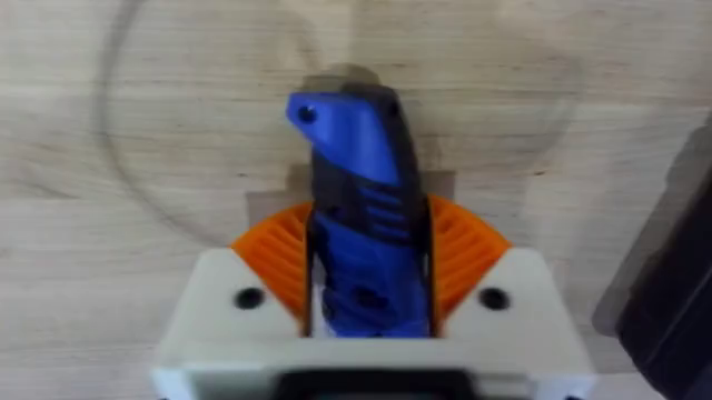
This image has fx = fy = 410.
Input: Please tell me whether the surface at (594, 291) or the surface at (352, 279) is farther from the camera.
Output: The surface at (594, 291).
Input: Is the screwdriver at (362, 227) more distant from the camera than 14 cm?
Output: Yes.
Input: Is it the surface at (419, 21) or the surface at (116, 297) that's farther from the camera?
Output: the surface at (116, 297)
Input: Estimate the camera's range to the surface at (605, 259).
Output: It's roughly 24.0 cm from the lens.
